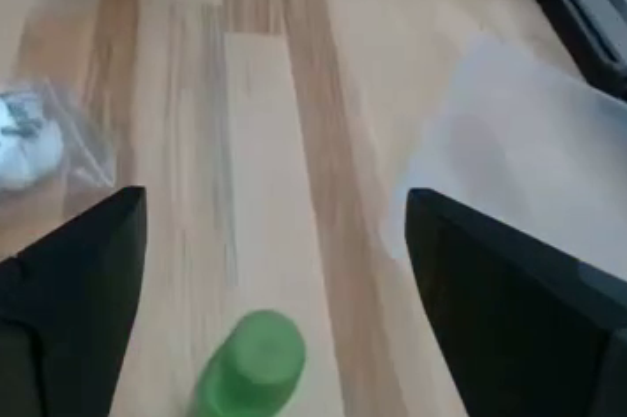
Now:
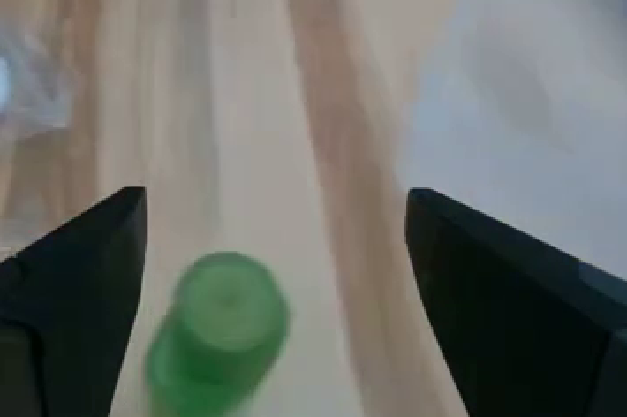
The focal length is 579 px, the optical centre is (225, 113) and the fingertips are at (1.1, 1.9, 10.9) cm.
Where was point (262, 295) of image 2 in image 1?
[291, 348]
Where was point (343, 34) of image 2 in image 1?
[343, 110]
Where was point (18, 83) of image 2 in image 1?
[70, 145]
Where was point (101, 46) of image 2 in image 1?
[136, 113]
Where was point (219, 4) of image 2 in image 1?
[236, 77]
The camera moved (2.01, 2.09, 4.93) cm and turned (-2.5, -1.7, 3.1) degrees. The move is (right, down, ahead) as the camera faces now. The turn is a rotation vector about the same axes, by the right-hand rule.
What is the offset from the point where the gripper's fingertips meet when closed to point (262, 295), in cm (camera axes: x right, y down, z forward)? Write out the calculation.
Same point in image 1: (291, 348)
Lens distortion: small
Without the rotation = (291, 348) rotated by (2.5, 1.7, -3.1) degrees = (319, 316)
Parallax in x = 319 - 262 = 57 px
Pixels from centre = 319 - 225 = 94 px
Depth = (focal length × move right - pixels from centre × move ahead) / parallax = (579 × 2.01 - 94 × 4.93) / 57 = (1163.79 - 463.42) / 57 = 700.37 / 57 = 12.3 cm
Right of the camera = (x - centre x) × depth / focal length = (262 - 225) × 12.3 / 579 = 0.8 cm
Down from the camera = (y - centre y) × depth / focal length = (295 - 113) × 12.3 / 579 = 3.9 cm
Offset = (right, down, depth) - fingertips = (0.8, 3.9, 12.3) - (1.1, 1.9, 10.9) = (-0.3, 2.0, 1.4) cm
Between the fingers? no
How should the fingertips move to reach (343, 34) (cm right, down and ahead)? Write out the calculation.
Same point in image 1: (343, 110)
Lens distortion: small
Without the rotation = (343, 110) rotated by (2.5, 1.7, -3.1) degrees = (360, 78)
Parallax in y = 78 - 34 = 44 px
Pixels from centre = 78 - 113 = -35 px
Depth = (focal length × move down - pixels from centre × move ahead) / parallax = (579 × 2.09 - (-35) × 4.93) / 44 = (1210.11 - (-172.55)) / 44 = 1382.66 / 44 = 31.4 cm
Right of the camera = (x - centre x) × depth / focal length = (343 - 225) × 31.4 / 579 = 6.4 cm
Down from the camera = (y - centre y) × depth / focal length = (34 - 113) × 31.4 / 579 = -4.3 cm
Offset = (right, down, depth) - fingertips = (6.4, -4.3, 31.4) - (1.1, 1.9, 10.9) = (5.3, -6.2, 20.5) cm
Between the fingers? no
